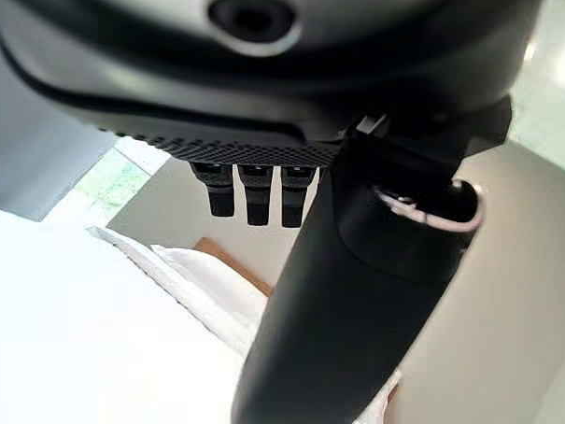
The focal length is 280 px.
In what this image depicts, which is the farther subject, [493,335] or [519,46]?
[493,335]

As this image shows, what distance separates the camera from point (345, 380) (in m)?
0.069

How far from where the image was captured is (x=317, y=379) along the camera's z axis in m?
0.071

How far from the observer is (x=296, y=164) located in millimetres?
90

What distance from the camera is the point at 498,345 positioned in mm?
1005

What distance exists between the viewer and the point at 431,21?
4.2cm

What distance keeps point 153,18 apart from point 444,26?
43 millimetres

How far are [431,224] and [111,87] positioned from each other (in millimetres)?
65

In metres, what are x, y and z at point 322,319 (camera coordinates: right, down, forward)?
(0.010, 0.026, 0.068)

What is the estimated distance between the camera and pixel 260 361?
82 mm

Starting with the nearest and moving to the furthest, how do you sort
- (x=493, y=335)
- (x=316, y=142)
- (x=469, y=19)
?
(x=469, y=19), (x=316, y=142), (x=493, y=335)

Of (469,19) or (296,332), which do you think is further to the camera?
(296,332)

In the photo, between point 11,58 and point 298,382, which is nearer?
point 11,58

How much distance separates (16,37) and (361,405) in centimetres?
10.5

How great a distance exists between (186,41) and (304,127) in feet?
0.092

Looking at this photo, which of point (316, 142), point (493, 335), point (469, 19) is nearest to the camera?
point (469, 19)

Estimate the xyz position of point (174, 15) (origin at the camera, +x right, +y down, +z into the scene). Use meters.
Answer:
(-0.016, -0.029, 0.043)

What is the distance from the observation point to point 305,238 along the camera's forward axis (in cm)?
6.9

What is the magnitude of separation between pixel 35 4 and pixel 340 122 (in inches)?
2.07

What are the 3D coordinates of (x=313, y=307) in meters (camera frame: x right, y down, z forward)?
(0.008, 0.023, 0.068)

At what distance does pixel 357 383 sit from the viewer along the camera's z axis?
69 millimetres

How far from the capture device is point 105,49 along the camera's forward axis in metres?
0.047

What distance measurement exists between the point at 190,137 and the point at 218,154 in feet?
0.046
